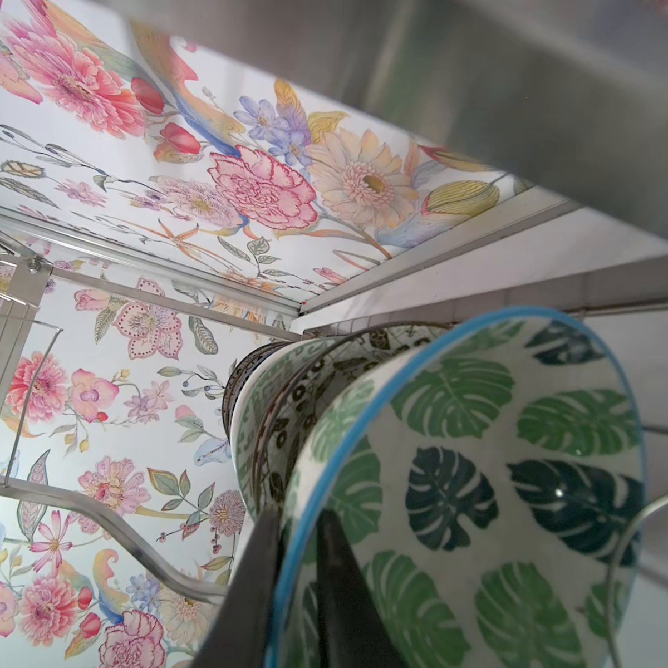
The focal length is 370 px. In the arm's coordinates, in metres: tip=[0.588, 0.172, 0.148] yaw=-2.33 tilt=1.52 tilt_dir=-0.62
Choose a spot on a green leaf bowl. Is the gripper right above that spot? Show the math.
Green leaf bowl: pixel (496, 462)
Where the gripper would land: (611, 604)
Offset right in the image ≈ 0.006 m, after correcting for the viewing angle (in raw pixels, the point is left of the landing spot)
Offset up in the image ≈ 0.036 m
Image right, in the arm's axes = (cos(yaw), sin(yaw)) = (cos(-2.33), sin(-2.33)) = (-0.688, -0.725)
Image up, in the arm's axes = (-sin(yaw), cos(yaw)) = (0.725, -0.688)
Move = offset right · image right + offset up · image up = 0.006 · (-0.688, -0.725) + 0.036 · (0.725, -0.688) = (0.022, -0.029) m
Goal = tip + move = (0.588, 0.172) + (0.022, -0.029) = (0.610, 0.143) m
Distance to move = √(0.022² + (-0.029)²) = 0.036 m
Lined up (within 0.02 m)? 0.036 ≥ 0.02, so no
